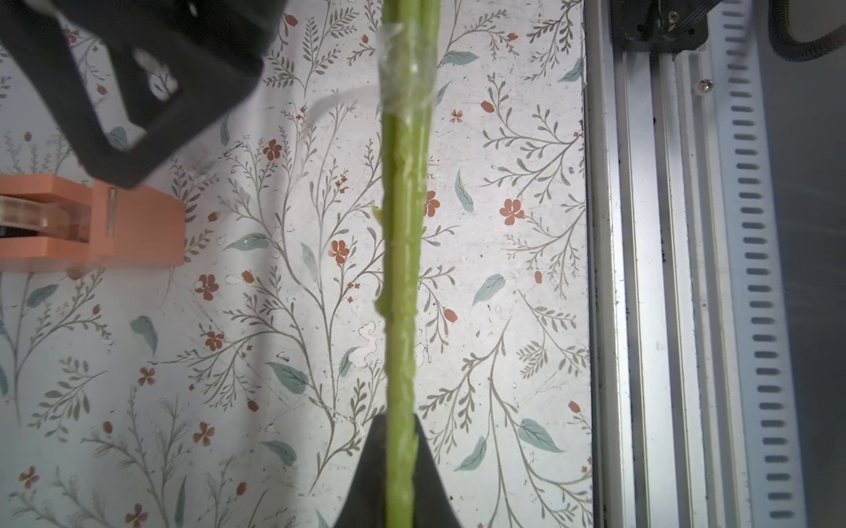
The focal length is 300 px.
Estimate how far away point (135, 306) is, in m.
0.210
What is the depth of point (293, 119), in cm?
23.0
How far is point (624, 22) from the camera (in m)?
0.233
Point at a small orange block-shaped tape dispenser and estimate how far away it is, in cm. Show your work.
Pixel: (128, 226)
Edges: (92, 188), (92, 268)
Size in pixels = 268 − 188 = 80 px
Real size ≈ 4.2 cm
Distance = focal length × real size ÷ size in pixels = 300 × 4.2 ÷ 80 = 15.8 cm
